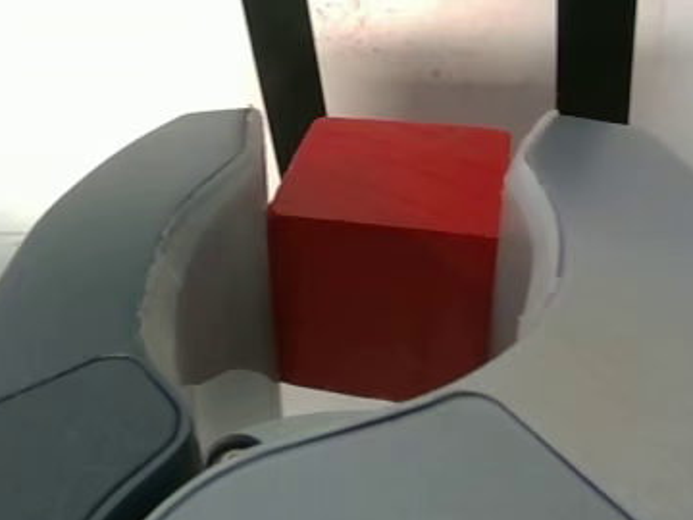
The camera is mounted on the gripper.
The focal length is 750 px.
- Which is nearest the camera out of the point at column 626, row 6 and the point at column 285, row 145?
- the point at column 626, row 6
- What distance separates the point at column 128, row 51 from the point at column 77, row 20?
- about 0.017 m
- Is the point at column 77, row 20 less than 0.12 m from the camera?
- no
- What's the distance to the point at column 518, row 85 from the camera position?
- about 0.200 m
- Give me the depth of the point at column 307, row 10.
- about 0.193 m
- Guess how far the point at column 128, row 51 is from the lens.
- about 0.208 m
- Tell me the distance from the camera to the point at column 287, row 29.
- about 0.198 m
